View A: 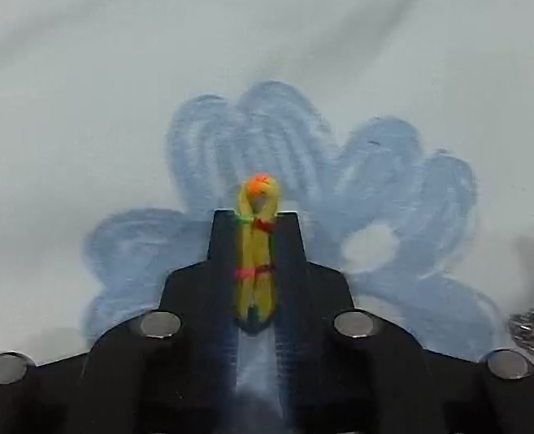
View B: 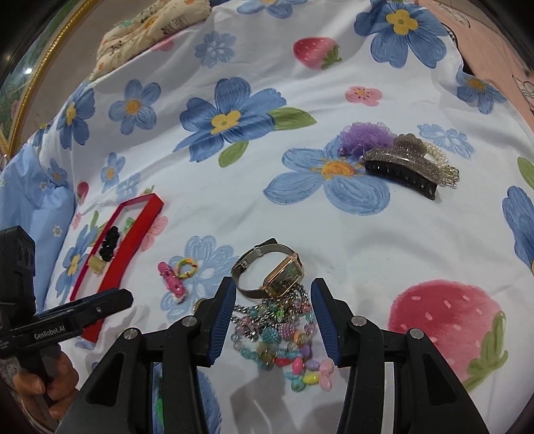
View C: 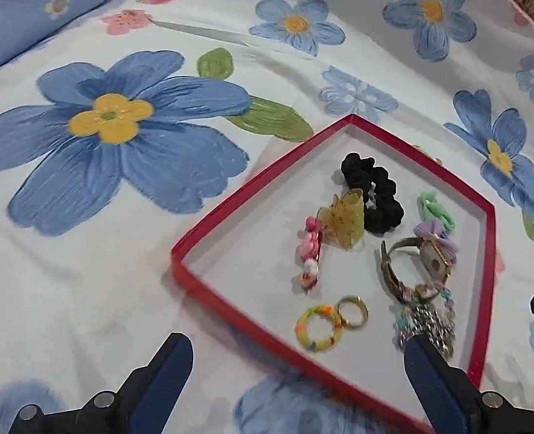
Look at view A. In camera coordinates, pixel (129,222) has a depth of 12.3 centimeters.
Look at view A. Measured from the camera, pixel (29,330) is 11.3 centimeters away.
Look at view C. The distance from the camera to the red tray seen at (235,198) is 21.5 centimeters.
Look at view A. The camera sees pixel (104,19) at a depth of 13.4 centimeters.
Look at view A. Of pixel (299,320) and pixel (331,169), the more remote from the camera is pixel (331,169).
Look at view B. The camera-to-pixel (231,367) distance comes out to 14.0 centimeters.
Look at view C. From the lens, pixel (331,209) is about 22.9 centimeters away.
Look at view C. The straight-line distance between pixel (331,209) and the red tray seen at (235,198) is 7.4 centimeters.
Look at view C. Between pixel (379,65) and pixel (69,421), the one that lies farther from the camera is pixel (379,65).
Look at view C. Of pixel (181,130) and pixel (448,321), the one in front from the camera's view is pixel (448,321).
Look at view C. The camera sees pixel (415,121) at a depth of 38.5 centimeters.
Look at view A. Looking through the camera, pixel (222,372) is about 7.9 centimeters away.
